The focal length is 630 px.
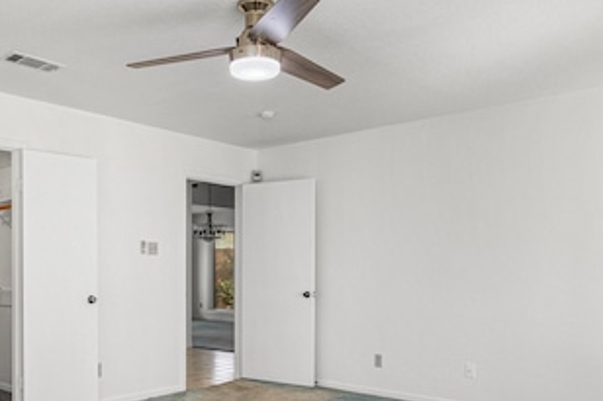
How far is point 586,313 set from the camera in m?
4.75

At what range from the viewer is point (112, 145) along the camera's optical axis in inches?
207

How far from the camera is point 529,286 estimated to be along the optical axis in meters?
5.01

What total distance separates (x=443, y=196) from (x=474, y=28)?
84.2 inches

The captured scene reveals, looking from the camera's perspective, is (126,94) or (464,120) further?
(464,120)

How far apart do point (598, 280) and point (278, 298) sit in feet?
9.29

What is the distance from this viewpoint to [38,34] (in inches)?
134

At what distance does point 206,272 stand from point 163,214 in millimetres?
8254

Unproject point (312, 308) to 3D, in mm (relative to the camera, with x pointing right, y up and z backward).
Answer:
(95, -1062, -6067)

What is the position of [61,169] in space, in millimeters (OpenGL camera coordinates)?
(-1885, 242, -4786)

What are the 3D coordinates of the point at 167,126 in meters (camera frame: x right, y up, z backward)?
(-1.21, 0.65, -5.60)

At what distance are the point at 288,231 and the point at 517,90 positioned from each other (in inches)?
96.9

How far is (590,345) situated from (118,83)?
12.6 feet

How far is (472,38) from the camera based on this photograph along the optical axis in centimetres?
372

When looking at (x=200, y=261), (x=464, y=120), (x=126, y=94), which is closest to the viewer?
(x=126, y=94)

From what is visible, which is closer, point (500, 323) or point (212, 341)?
point (500, 323)

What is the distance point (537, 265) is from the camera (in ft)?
16.4

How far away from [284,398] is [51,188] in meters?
2.68

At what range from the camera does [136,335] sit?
531 centimetres

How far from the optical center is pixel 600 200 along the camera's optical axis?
15.7ft

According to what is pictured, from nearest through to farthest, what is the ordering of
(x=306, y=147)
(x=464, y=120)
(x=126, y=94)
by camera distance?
(x=126, y=94)
(x=464, y=120)
(x=306, y=147)

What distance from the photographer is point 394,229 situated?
18.8ft
